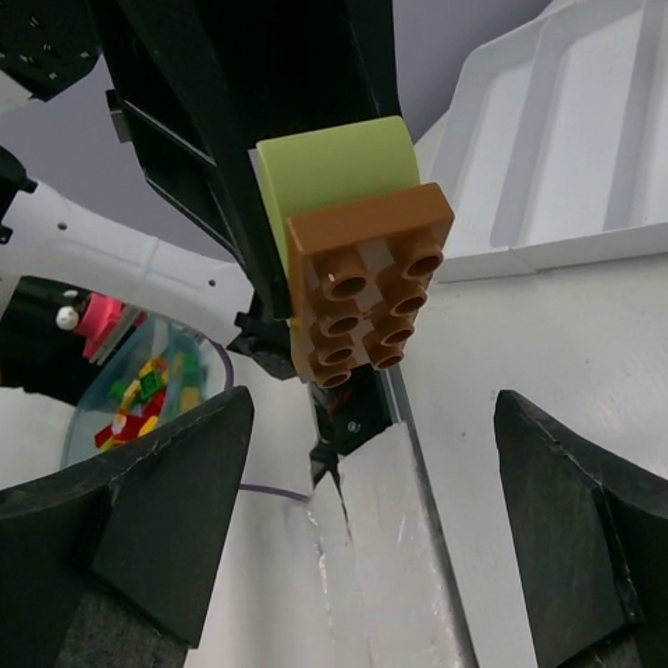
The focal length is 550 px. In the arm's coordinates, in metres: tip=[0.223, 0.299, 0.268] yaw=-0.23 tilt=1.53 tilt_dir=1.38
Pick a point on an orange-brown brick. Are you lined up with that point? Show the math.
Orange-brown brick: at (366, 256)
Going straight down, the gripper lands at: (371, 398)
Gap right in the image: about 0.039 m
Gap up in the image: about 0.000 m
Image right, in the arm's axes = (cos(yaw), sin(yaw)) = (cos(-0.23), sin(-0.23)) = (0.974, -0.228)
Image up, in the arm's axes = (-sin(yaw), cos(yaw)) = (0.228, 0.974)
Move = gap right * image right + gap up * image up = 0.039 * (0.974, -0.228) + 0.000 * (0.228, 0.974) = (0.038, -0.009) m
New position = tip + move = (0.223, 0.299) + (0.038, -0.009) = (0.261, 0.290) m
Length of the move = sqrt(0.038^2 + (-0.009)^2) = 0.039 m
Lined up (within 0.02 m)? 0.039 >= 0.02, so no
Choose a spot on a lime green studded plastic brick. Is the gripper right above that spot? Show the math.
Lime green studded plastic brick: at (347, 163)
Going straight down, the gripper lands at: (371, 398)
Gap right in the image: about 0.042 m (measured in the arm's xy plane; from this camera angle, the point appears left of the landing spot)
Gap up in the image: about 0.018 m
Image right, in the arm's axes = (cos(yaw), sin(yaw)) = (cos(-0.23), sin(-0.23)) = (0.974, -0.228)
Image up, in the arm's axes = (-sin(yaw), cos(yaw)) = (0.228, 0.974)
Move = gap right * image right + gap up * image up = 0.042 * (0.974, -0.228) + 0.018 * (0.228, 0.974) = (0.045, 0.008) m
New position = tip + move = (0.223, 0.299) + (0.045, 0.008) = (0.268, 0.307) m
Length of the move = sqrt(0.045^2 + 0.008^2) = 0.046 m
Lined up (within 0.02 m)? 0.046 >= 0.02, so no
